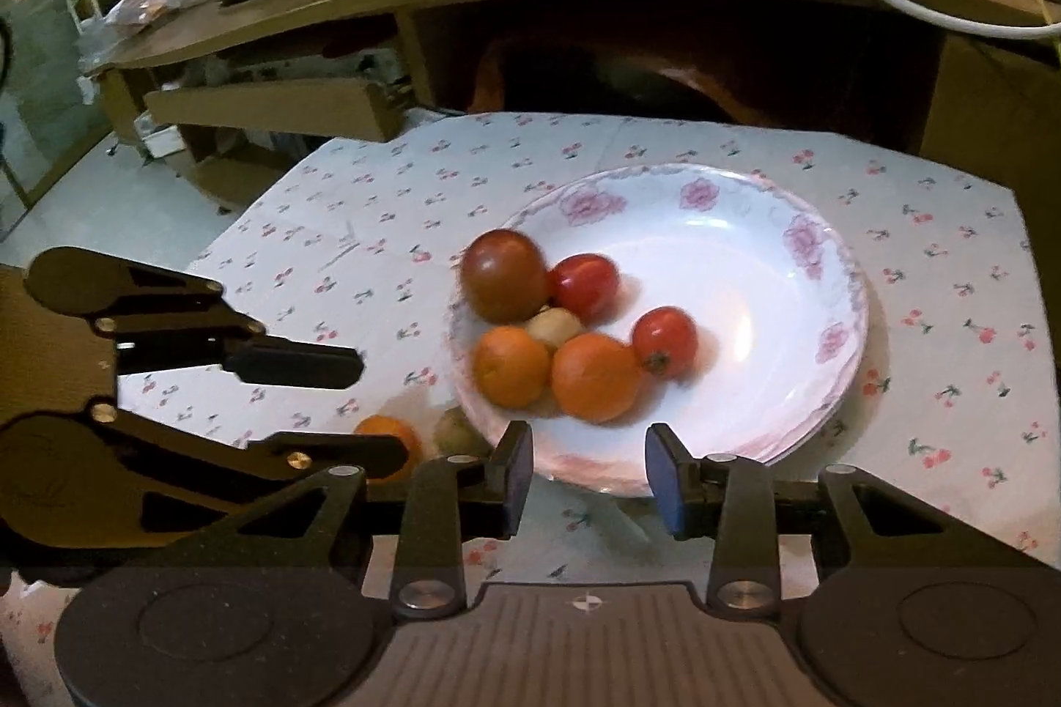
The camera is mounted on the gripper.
If the robot shifts sideways to the camera's left, does it go away from or toward the white floral plate @ 771,288?
A) away from
B) toward
A
After a horizontal flip (left swapped with right), which half of the image would the part of the white floral plate @ 771,288 be in, left or right?
A) left
B) right
A
